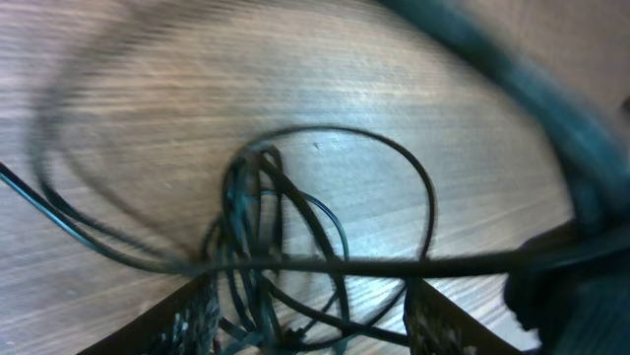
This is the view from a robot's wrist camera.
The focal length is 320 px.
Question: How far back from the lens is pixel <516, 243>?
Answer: 15.2 in

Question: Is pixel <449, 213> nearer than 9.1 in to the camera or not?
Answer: no

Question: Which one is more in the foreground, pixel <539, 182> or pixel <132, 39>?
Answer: pixel <132, 39>

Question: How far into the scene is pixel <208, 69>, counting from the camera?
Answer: 6.2 in

